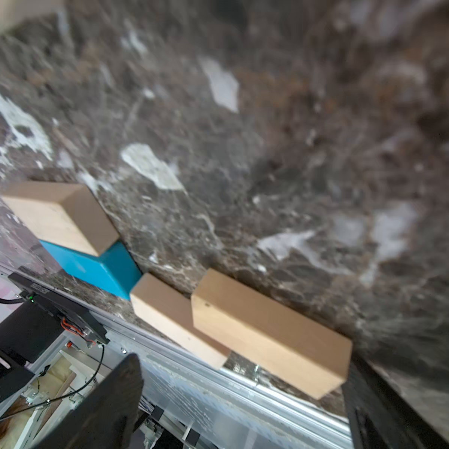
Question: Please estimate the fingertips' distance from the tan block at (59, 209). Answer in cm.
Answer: Approximately 9.3 cm

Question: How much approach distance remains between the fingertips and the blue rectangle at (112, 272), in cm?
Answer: Approximately 3.9 cm

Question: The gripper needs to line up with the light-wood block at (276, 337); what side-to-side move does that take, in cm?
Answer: Right by 1.2 cm

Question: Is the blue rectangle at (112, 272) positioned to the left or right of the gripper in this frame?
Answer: Left

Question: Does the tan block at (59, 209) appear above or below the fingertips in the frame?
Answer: Above

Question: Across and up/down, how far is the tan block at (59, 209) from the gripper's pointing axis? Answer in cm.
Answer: Left by 7.4 cm / up by 4.8 cm

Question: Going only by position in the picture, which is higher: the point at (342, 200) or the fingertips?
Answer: The point at (342, 200)

